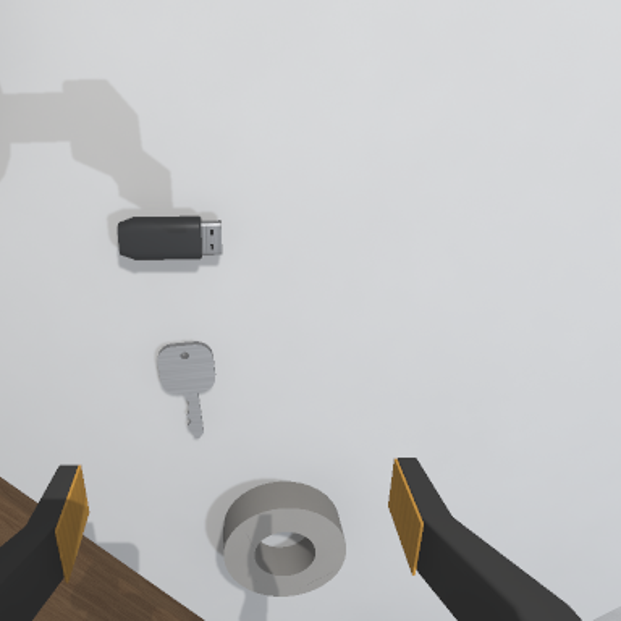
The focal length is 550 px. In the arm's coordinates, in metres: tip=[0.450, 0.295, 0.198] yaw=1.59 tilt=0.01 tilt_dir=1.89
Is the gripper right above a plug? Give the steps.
Plug: at (168, 238)
Spot straight below the gripper: (230, 291)
Error right in the image: about -0.024 m
Error up in the image: about 0.029 m
Image right, in the arm's axes = (cos(yaw), sin(yaw)) = (cos(1.59), sin(1.59)) = (-0.019, 1.000)
Image up, in the arm's axes = (-sin(yaw), cos(yaw)) = (-1.000, -0.019)
Move = error right * image right + error up * image up = -0.024 * (-0.019, 1.000) + 0.029 * (-1.000, -0.019) = (-0.029, -0.025) m
Target = tip + move = (0.450, 0.295) + (-0.029, -0.025) = (0.421, 0.270) m
Distance to move = sqrt((-0.029)^2 + (-0.025)^2) = 0.038 m
Lined up (within 0.02 m)? 0.038 >= 0.02, so no
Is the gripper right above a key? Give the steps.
Key: at (188, 375)
Spot straight below the gripper: (230, 291)
Error right in the image: about -0.021 m
Error up in the image: about -0.041 m
Image right, in the arm's axes = (cos(yaw), sin(yaw)) = (cos(1.59), sin(1.59)) = (-0.019, 1.000)
Image up, in the arm's axes = (-sin(yaw), cos(yaw)) = (-1.000, -0.019)
Move = error right * image right + error up * image up = -0.021 * (-0.019, 1.000) + (-0.041) * (-1.000, -0.019) = (0.041, -0.020) m
Target = tip + move = (0.450, 0.295) + (0.041, -0.020) = (0.491, 0.275) m
Distance to move = sqrt(0.041^2 + (-0.020)^2) = 0.046 m
Lined up (within 0.02 m)? 0.046 >= 0.02, so no
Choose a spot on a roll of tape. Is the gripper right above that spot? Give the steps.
Roll of tape: at (283, 561)
Spot straight below the gripper: (230, 291)
Error right in the image: about 0.025 m
Error up in the image: about -0.158 m
Image right, in the arm's axes = (cos(yaw), sin(yaw)) = (cos(1.59), sin(1.59)) = (-0.019, 1.000)
Image up, in the arm's axes = (-sin(yaw), cos(yaw)) = (-1.000, -0.019)
Move = error right * image right + error up * image up = 0.025 * (-0.019, 1.000) + (-0.158) * (-1.000, -0.019) = (0.158, 0.028) m
Target = tip + move = (0.450, 0.295) + (0.158, 0.028) = (0.608, 0.323) m
Distance to move = sqrt(0.158^2 + 0.028^2) = 0.160 m
Lined up (within 0.02 m)? 0.160 >= 0.02, so no
